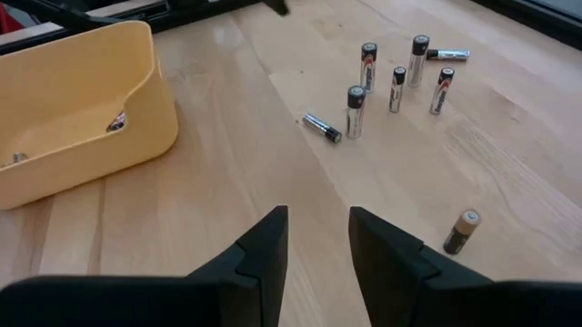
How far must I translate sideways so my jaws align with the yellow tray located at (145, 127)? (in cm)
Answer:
13.5 cm to the left
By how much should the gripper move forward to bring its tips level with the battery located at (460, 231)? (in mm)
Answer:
Around 49 mm
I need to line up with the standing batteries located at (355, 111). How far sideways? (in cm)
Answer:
4.0 cm to the right
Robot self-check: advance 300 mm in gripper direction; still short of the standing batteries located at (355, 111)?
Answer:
No
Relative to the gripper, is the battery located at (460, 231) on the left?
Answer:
No
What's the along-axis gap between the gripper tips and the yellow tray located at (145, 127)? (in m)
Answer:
Around 0.146 m
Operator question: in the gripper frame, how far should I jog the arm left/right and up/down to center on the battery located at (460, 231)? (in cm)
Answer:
8.7 cm to the right and 4.1 cm down
